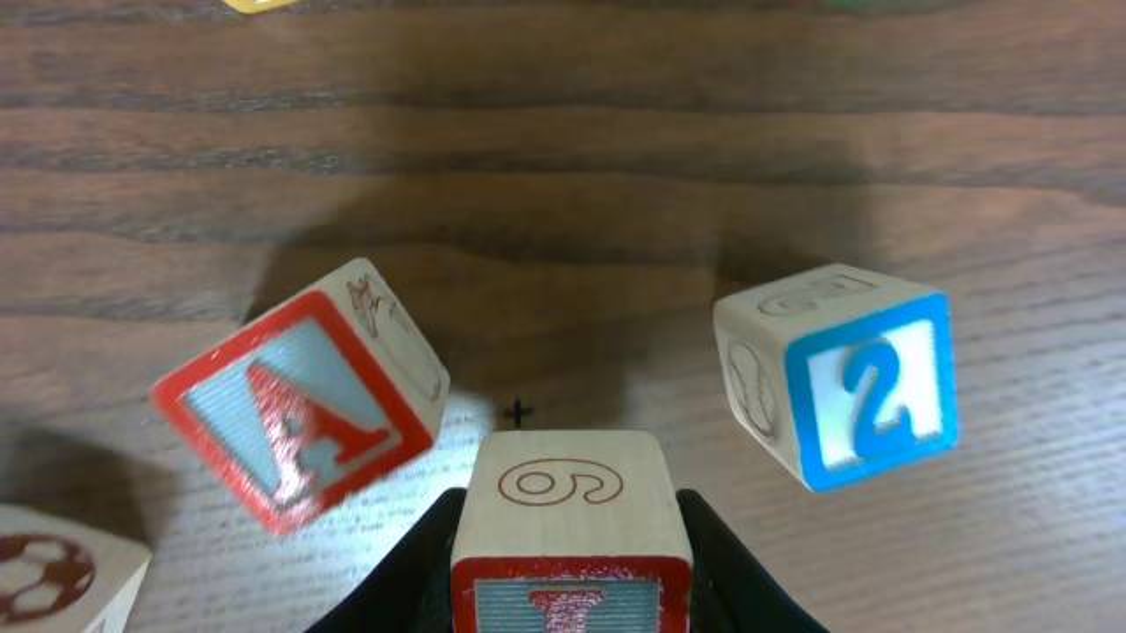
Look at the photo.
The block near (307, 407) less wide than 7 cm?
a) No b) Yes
b
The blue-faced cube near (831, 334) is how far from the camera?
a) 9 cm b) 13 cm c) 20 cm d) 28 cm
a
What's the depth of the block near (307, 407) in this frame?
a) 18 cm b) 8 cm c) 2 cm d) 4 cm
b
